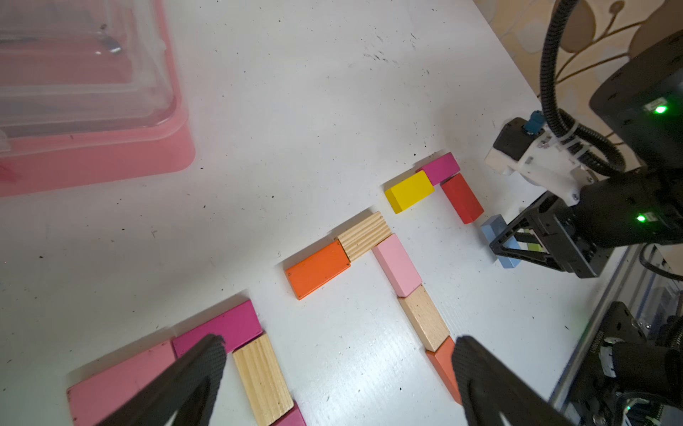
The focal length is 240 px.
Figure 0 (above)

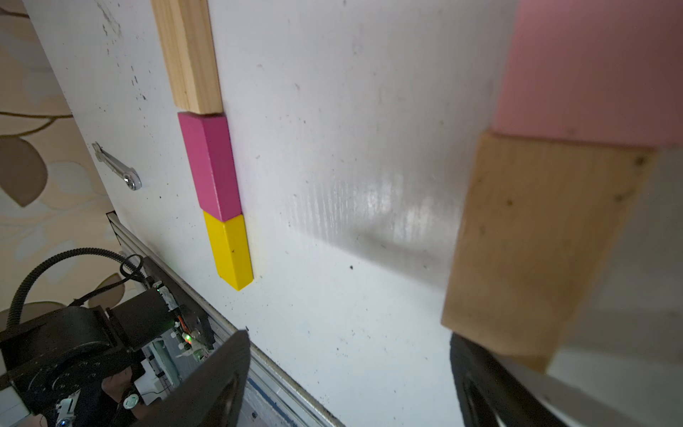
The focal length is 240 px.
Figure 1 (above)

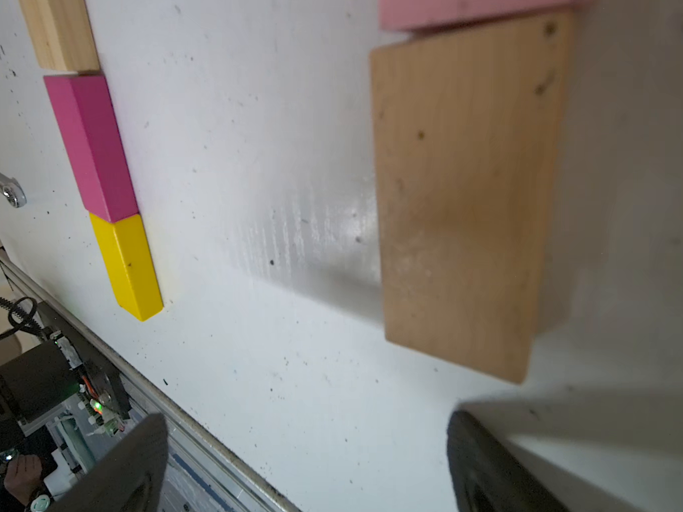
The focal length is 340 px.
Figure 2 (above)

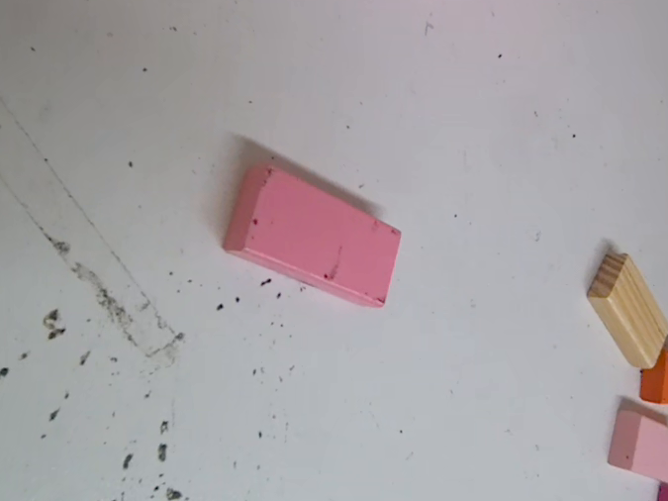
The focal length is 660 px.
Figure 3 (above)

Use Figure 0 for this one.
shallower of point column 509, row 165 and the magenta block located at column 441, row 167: point column 509, row 165
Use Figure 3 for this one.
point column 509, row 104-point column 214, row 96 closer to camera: point column 214, row 96
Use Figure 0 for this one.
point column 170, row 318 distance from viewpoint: 19 cm
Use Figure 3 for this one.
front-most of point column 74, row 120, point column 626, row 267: point column 74, row 120
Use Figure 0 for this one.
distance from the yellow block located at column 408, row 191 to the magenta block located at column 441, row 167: 7 cm
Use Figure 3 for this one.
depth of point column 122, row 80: 21 cm
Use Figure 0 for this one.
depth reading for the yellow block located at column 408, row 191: 29 cm
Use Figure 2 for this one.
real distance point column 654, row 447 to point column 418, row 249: 6 cm
